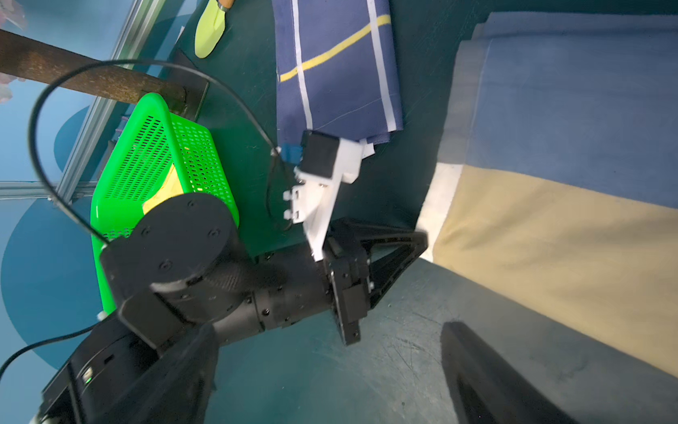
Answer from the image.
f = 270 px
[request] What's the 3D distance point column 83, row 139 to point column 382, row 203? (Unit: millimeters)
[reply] Approximately 770 mm.
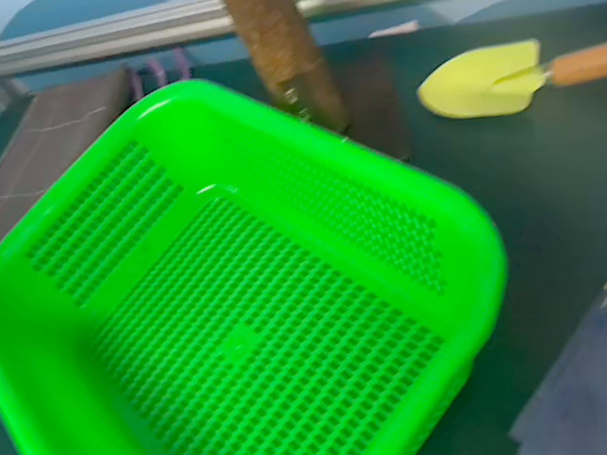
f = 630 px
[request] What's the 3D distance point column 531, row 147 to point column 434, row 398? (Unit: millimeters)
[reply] Approximately 246 mm.
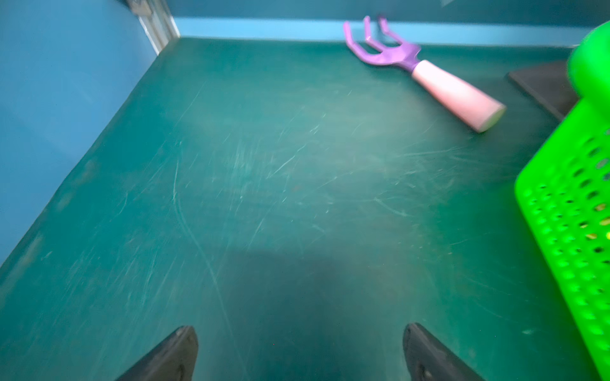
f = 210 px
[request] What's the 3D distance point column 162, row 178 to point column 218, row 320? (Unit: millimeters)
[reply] Approximately 134 mm.
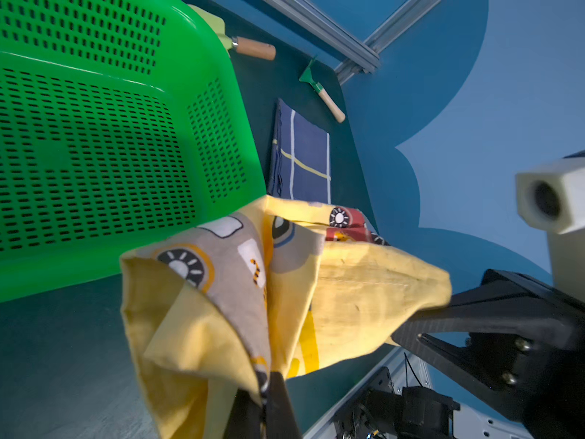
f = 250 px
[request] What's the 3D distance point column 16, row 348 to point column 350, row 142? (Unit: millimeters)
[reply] Approximately 670 mm.
